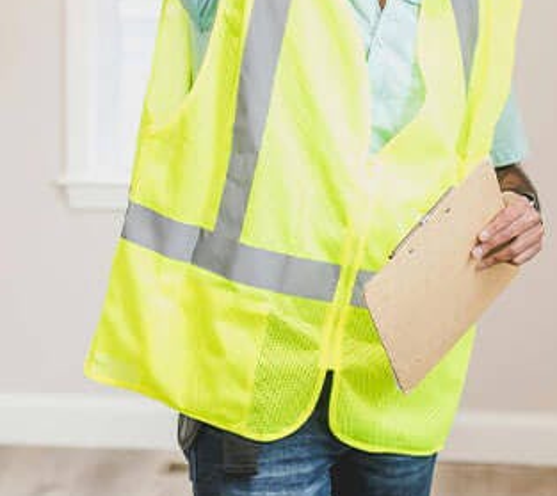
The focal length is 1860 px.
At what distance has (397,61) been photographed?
2.22 meters

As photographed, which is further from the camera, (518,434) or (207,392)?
(518,434)

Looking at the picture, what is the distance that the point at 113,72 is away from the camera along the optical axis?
5.74m

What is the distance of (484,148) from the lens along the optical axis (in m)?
2.26

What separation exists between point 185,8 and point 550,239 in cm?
339

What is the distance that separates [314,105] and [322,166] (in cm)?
7

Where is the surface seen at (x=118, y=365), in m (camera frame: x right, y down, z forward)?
(-0.18, 0.13, 2.15)

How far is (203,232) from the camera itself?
2.15 m

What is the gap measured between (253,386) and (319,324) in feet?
0.36

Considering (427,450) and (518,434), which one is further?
(518,434)

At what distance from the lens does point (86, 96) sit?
560 centimetres

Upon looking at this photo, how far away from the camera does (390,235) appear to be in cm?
216

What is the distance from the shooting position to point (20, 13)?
18.3 ft

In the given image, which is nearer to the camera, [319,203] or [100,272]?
[319,203]

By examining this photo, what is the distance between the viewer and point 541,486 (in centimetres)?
524

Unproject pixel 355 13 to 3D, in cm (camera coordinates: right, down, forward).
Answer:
(9, -28, 222)

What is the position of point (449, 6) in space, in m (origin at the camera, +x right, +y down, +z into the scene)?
(0.21, -0.30, 2.26)

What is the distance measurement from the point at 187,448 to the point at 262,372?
14cm

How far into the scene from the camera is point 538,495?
16.9 feet

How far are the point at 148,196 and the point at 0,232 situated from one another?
3600 millimetres

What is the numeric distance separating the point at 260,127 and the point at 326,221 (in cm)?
13
